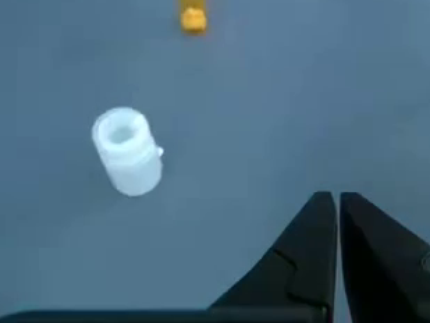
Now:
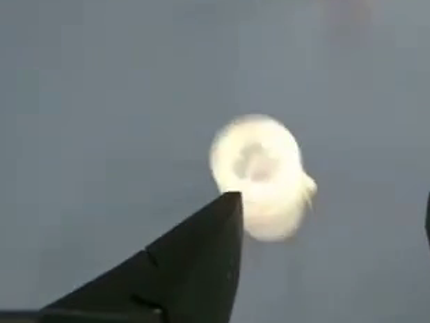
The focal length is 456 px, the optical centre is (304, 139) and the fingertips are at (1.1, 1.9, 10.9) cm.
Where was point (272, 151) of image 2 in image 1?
[131, 124]
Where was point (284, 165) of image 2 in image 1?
[138, 134]
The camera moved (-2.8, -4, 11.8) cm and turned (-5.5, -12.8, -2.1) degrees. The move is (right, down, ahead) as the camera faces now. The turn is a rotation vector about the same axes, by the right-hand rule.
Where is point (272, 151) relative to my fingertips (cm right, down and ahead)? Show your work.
Match in image 1: (131, 124)
Lens distortion: small
Corrected for the turn = (131, 124) rotated by (5.5, 12.8, 2.1) degrees = (241, 78)
Shift in y = 78 − 151 = -73 px
Pixels from centre = 78 − 139 = -61 px
Depth = (focal length × move down − pixels from centre × move ahead) ÷ shift = (456 × (-4) − (-61) × 11.8) ÷ (-73) = (-1824 − (-719.8)) ÷ (-73) = -1104.2 ÷ (-73) = 15.1 cm
Right of the camera = (x − centre x) × depth ÷ focal length = (272 − 304) × 15.1 ÷ 456 = -1.1 cm
Down from the camera = (y − centre y) × depth ÷ focal length = (151 − 139) × 15.1 ÷ 456 = 0.4 cm
Offset = (right, down, depth) − fingertips = (-1.1, 0.4, 15.1) − (1.1, 1.9, 10.9) = (-2.2, -1.5, 4.2) cm
Would closing now pinch that exact spot? no
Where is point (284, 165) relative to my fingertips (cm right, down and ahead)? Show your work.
Match in image 1: (138, 134)
Lens distortion: small
Corrected for the turn = (138, 134) rotated by (5.5, 12.8, 2.1) degrees = (247, 87)
Shift in y = 87 − 165 = -78 px
Pixels from centre = 87 − 139 = -52 px
Depth = (focal length × move down − pixels from centre × move ahead) ÷ shift = (456 × (-4) − (-52) × 11.8) ÷ (-78) = (-1824 − (-613.6)) ÷ (-78) = -1210.4 ÷ (-78) = 15.5 cm
Right of the camera = (x − centre x) × depth ÷ focal length = (284 − 304) × 15.5 ÷ 456 = -0.7 cm
Down from the camera = (y − centre y) × depth ÷ focal length = (165 − 139) × 15.5 ÷ 456 = 0.9 cm
Offset = (right, down, depth) − fingertips = (-0.7, 0.9, 15.5) − (1.1, 1.9, 10.9) = (-1.8, -1.0, 4.6) cm
Would closing now pinch that exact spot? no
